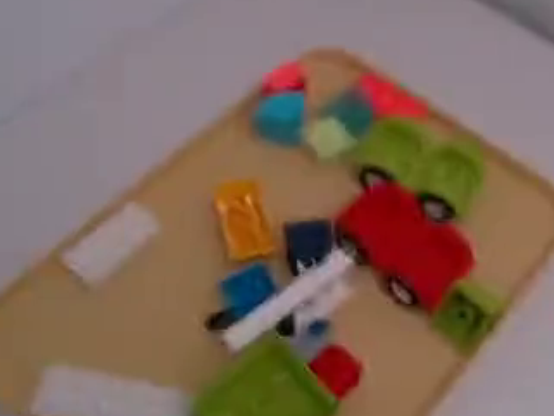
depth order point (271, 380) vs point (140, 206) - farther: point (140, 206)
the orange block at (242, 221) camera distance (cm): 48
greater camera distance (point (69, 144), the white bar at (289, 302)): point (69, 144)
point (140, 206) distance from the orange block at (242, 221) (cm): 8
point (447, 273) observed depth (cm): 45
